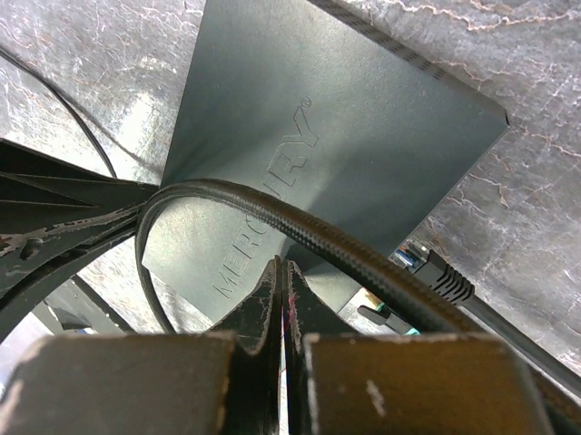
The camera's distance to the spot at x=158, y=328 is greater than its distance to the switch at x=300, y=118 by 16 centimeters.
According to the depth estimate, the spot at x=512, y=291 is 14 centimeters from the camera.
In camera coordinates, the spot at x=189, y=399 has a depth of 3 centimeters.
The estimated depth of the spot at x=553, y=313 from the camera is 14 centimeters.
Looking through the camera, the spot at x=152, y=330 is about 28 centimeters away.
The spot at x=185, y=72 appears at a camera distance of 16 centimeters.
